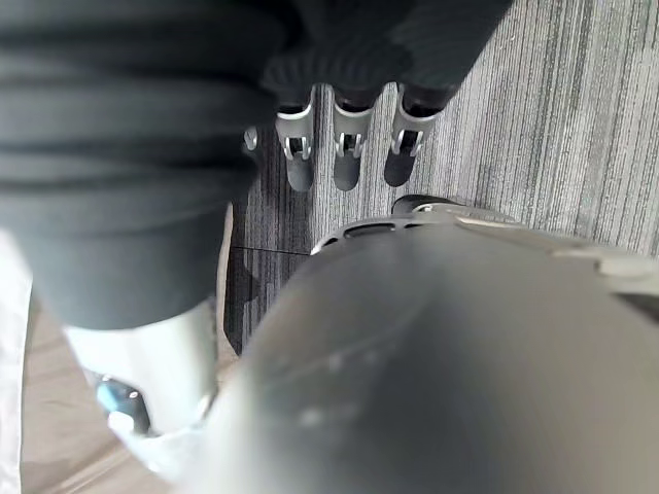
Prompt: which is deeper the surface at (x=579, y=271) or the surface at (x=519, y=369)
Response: surface at (x=579, y=271)

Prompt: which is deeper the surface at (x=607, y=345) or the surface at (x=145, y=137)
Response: surface at (x=607, y=345)

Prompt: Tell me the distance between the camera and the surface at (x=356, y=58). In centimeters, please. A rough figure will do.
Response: 6

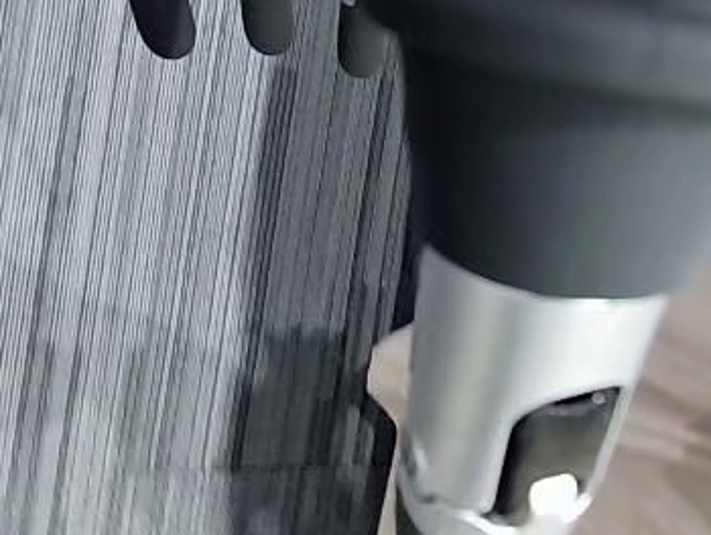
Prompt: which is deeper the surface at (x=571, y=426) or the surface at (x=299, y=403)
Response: surface at (x=299, y=403)

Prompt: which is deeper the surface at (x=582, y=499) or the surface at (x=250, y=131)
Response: surface at (x=250, y=131)

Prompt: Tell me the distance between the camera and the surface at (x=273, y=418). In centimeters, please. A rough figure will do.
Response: 71

